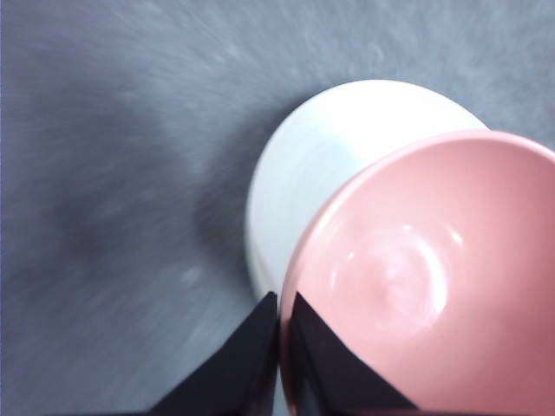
the depth at the white plate at x=339, y=165? Round it. Use a full sentence. The white plate at x=339, y=165 appears at a camera distance of 0.26 m.
In terms of distance to the camera, which is greater: the point at x=146, y=81 or the red bowl at x=425, y=277? Use a full sentence. Seen from the camera, of the point at x=146, y=81 and the red bowl at x=425, y=277 the further one is the point at x=146, y=81.
How far is the point at x=375, y=132 from me, looking through this camera? Round it. Use a full sentence. Measured from the camera, the point at x=375, y=132 is 0.27 m away.
What's the z-distance of the point at x=375, y=245 from the camera? Round it. Use a full sentence. The point at x=375, y=245 lies at roughly 0.17 m from the camera.
Compare the depth of the point at x=421, y=196 and the point at x=185, y=134. Which is farther? Use a full sentence. Of the point at x=421, y=196 and the point at x=185, y=134, the more distant from the viewpoint is the point at x=185, y=134.
please estimate depth for the point at x=112, y=145
Round it. Use a full sentence. The camera sees the point at x=112, y=145 at a depth of 0.23 m.
Estimate how far the white plate at x=339, y=165 lies from the point at x=375, y=245 in the physical scene. Round it. Use a full sentence. The point at x=375, y=245 and the white plate at x=339, y=165 are 0.10 m apart.
